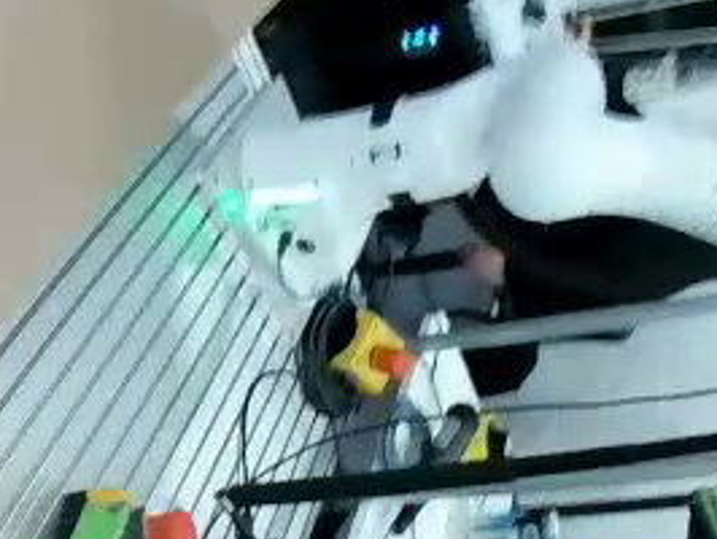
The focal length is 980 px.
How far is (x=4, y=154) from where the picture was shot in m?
0.565

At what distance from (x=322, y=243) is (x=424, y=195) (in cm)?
14.0

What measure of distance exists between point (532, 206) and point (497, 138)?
0.275 feet

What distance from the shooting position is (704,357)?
10.127 feet

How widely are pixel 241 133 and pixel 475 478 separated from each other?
50.2 cm

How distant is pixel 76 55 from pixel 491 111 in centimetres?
48.7

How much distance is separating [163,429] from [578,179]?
456 millimetres

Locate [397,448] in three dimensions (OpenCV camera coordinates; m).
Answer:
(0.049, 0.231, 1.244)

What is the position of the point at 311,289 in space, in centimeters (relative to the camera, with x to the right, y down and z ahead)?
(-5.5, 2.4, 114.1)

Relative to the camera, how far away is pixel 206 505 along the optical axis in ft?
3.099

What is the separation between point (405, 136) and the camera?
1007mm

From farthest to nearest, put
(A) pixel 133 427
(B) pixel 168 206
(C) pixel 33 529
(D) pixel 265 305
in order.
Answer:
1. (D) pixel 265 305
2. (B) pixel 168 206
3. (A) pixel 133 427
4. (C) pixel 33 529

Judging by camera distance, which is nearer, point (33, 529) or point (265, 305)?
point (33, 529)

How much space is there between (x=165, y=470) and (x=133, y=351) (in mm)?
116

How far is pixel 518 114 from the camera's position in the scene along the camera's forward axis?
94.7 centimetres

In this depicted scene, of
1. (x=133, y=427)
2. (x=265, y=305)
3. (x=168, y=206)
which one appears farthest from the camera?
(x=265, y=305)

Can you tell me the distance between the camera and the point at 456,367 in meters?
1.523

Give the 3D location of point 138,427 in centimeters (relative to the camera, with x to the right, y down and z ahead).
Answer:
(-20.1, 14.4, 87.2)

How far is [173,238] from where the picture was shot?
0.957m

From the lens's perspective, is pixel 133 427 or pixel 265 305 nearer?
pixel 133 427

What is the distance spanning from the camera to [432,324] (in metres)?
1.422

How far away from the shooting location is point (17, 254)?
56.5 cm
